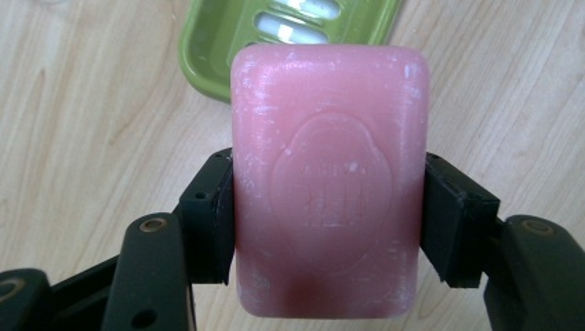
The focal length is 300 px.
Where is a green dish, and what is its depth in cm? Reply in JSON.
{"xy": [231, 24], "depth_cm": 16.0}
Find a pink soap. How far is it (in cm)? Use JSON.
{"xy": [330, 99], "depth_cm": 7.3}
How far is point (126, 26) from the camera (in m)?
0.177
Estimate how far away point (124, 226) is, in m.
0.196
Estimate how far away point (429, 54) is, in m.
0.167
